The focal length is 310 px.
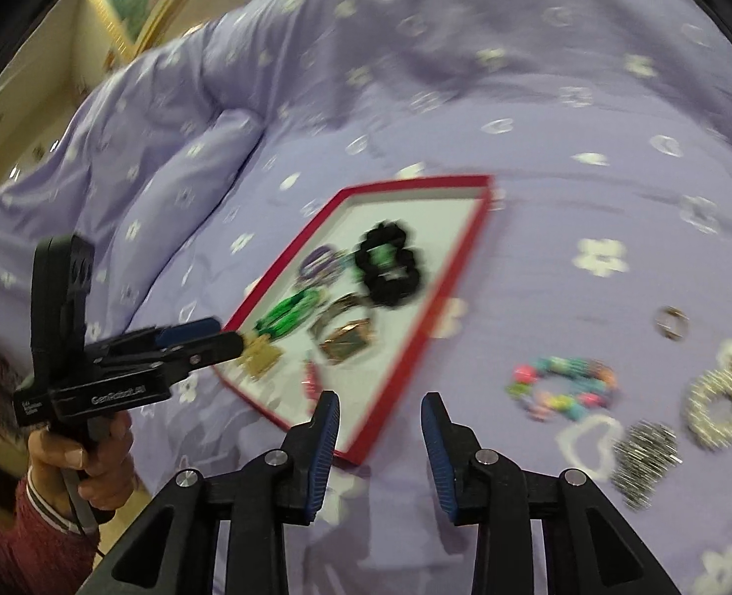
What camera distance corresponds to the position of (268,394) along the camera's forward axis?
24.9 cm

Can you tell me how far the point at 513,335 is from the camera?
0.618 feet

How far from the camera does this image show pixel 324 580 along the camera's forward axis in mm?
109

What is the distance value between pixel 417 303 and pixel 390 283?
0.088ft

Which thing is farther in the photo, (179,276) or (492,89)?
(179,276)

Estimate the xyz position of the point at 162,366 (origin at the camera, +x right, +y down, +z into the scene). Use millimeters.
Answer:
(-108, 34, 133)

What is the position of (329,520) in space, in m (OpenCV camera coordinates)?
(-0.021, 0.120, 0.133)

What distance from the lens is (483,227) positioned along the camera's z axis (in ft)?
0.876

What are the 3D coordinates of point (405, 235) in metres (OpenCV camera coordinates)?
(0.035, -0.055, 0.264)

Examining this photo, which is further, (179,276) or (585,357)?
(179,276)

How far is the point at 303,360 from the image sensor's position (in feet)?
0.845

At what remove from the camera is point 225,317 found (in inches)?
14.05

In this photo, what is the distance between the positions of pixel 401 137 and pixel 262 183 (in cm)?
31.4

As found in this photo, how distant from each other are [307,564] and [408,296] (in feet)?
0.688

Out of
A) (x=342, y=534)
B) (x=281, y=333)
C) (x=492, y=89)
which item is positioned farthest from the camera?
(x=492, y=89)

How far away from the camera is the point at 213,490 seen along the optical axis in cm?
6.4

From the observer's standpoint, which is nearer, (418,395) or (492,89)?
(418,395)

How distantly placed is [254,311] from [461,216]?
0.801 feet

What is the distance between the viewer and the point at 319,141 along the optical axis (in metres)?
0.548

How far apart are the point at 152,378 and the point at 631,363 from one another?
0.278 meters

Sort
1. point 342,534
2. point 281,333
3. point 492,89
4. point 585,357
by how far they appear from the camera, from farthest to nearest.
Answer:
point 492,89, point 281,333, point 585,357, point 342,534

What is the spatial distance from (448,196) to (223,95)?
0.768 meters

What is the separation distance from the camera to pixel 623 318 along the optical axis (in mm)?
155
